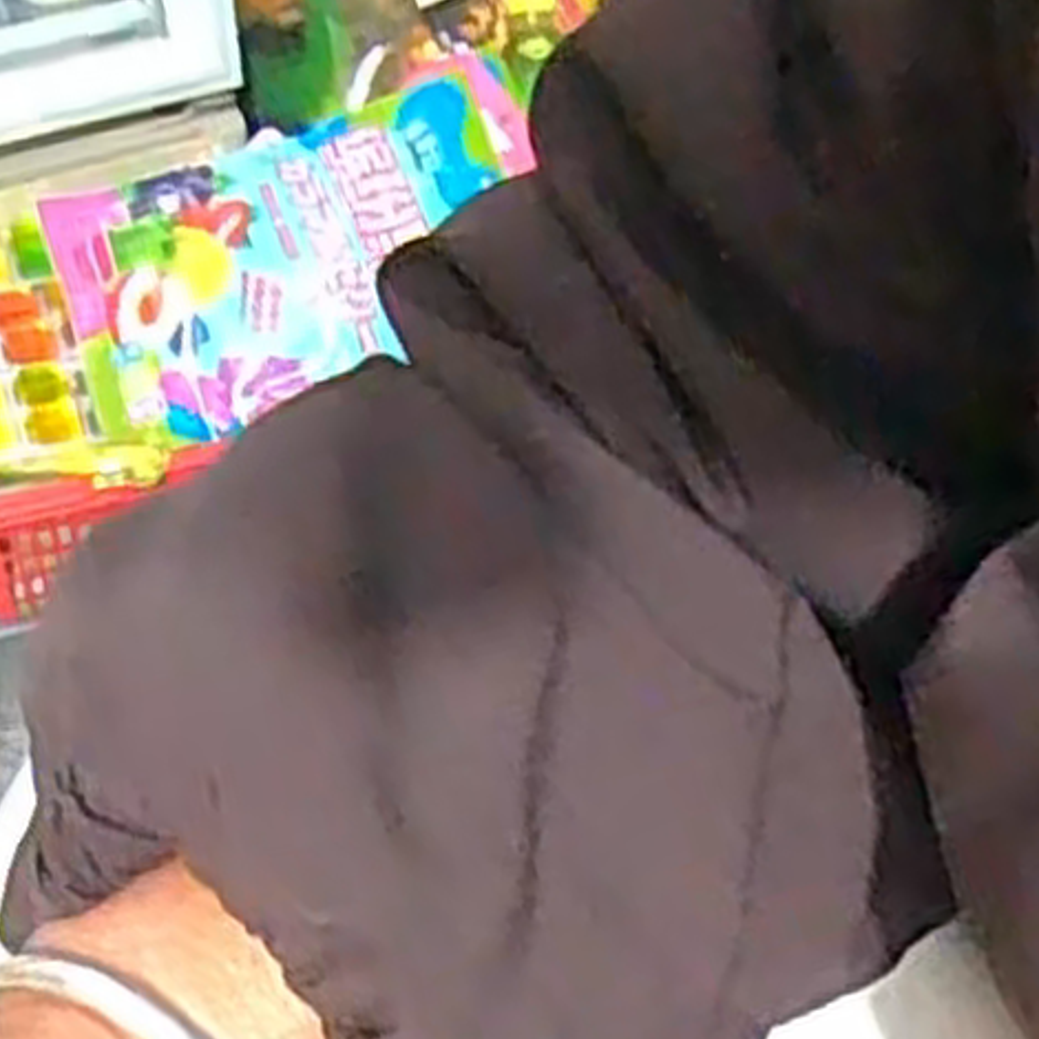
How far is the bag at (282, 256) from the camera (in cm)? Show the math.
Edges: (64, 307), (529, 152)
Real span: about 26.0 cm
Span in pixels = sqrt((529 - 64)^2 + (307 - 152)^2) = 490 px
Focal length: about 1750 px
Depth = focal length * real span / span in pixels = 1750 * 26.0 / 490 = 92.9 cm
